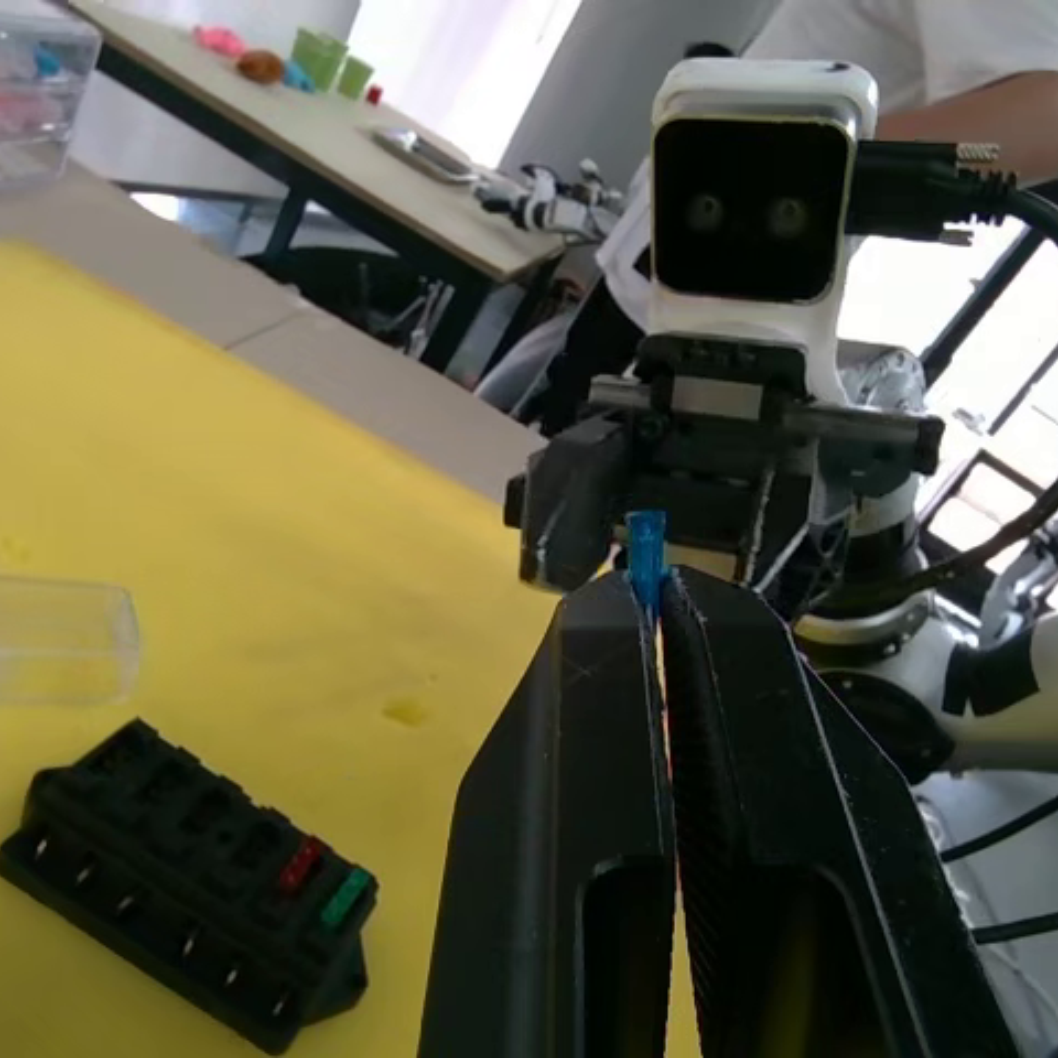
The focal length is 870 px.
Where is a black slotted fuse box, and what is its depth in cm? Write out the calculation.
Pixel: (190, 880)
Edge pixels: (35, 774), (362, 991)
Span in the image = sqrt((362 - 35)^2 + (991 - 774)^2) = 392 px
Actual span ≈ 10.5 cm
Distance from the camera = focal length * actual span / span in the image = 870 * 10.5 / 392 = 23.3 cm
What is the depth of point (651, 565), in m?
0.095
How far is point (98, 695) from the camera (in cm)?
27.7
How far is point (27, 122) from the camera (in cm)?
60.1
